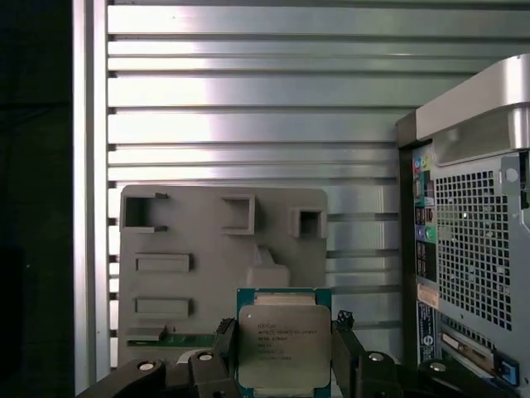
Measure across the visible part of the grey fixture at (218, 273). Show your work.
Actual span ≈ 21.9 cm
Edges: (119, 272), (325, 275)
Span in the image = √((325 - 119)² + (275 - 272)²) = 206 px
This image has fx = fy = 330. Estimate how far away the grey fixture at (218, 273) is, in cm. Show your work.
Distance from the camera = focal length · actual span / span in the image = 330 · 21.9 / 206 = 35.1 cm
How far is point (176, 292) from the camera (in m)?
0.34
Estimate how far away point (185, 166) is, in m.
0.35
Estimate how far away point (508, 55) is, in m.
0.36
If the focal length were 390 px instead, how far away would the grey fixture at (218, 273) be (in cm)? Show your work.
Distance from the camera = focal length · actual span / span in the image = 390 · 21.9 / 206 = 41.5 cm
